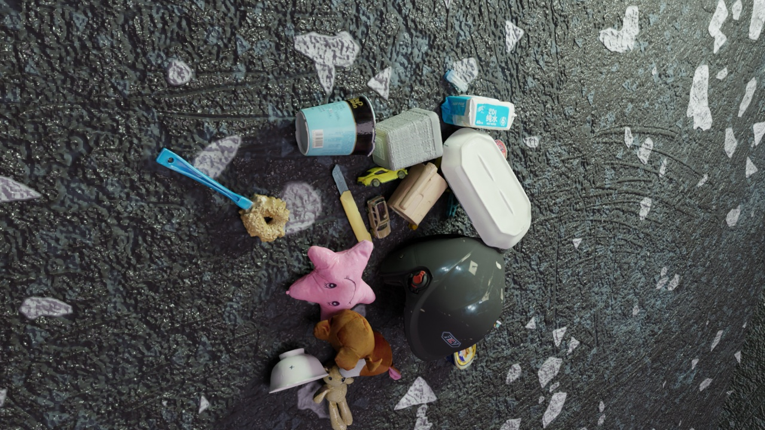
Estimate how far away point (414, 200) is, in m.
1.046
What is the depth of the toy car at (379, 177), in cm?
107.1
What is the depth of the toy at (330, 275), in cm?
106.2
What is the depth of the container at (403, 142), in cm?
105.1
